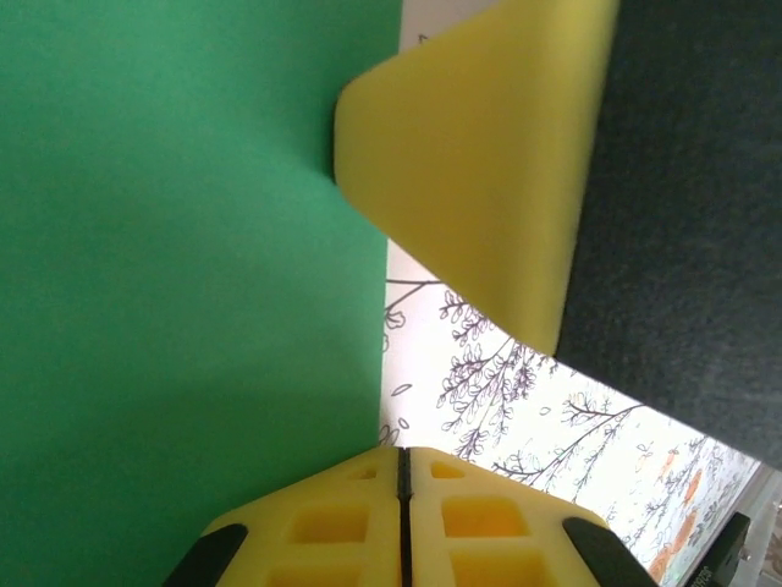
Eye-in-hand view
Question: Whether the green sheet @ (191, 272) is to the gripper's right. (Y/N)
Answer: N

